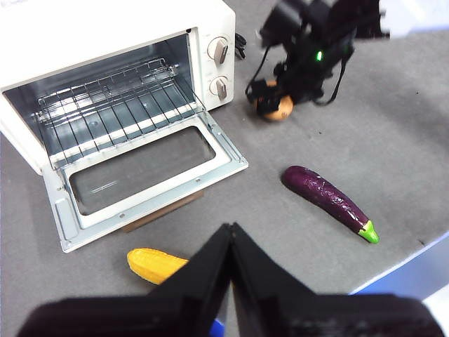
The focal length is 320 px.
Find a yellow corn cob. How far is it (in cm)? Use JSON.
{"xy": [154, 265], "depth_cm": 42.4}
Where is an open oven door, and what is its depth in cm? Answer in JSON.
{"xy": [139, 175], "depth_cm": 55.5}
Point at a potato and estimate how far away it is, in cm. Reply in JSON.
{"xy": [283, 109], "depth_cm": 57.0}
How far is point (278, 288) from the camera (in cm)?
8.0
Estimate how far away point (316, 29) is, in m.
0.447
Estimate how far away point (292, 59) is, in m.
0.497
